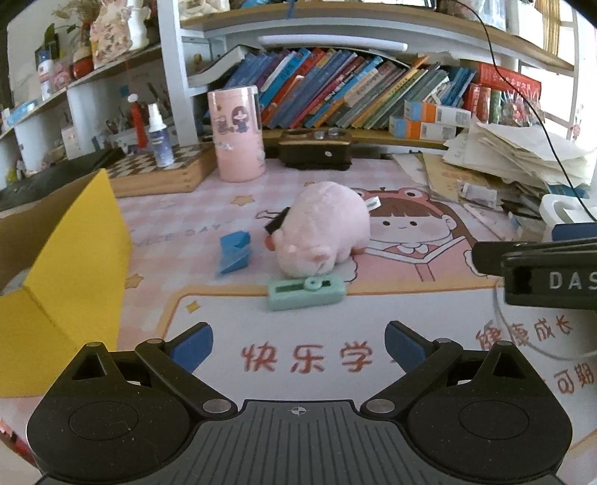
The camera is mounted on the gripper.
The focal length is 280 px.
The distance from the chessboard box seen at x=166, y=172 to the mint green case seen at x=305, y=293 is 0.355 metres.
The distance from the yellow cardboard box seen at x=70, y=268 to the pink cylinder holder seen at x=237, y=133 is 0.333 metres.
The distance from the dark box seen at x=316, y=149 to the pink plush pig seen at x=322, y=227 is 0.281 metres.
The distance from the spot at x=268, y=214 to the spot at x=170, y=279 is 0.158 metres.
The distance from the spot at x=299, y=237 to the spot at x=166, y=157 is 0.350 metres.
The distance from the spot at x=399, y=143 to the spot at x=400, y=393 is 0.563 metres.
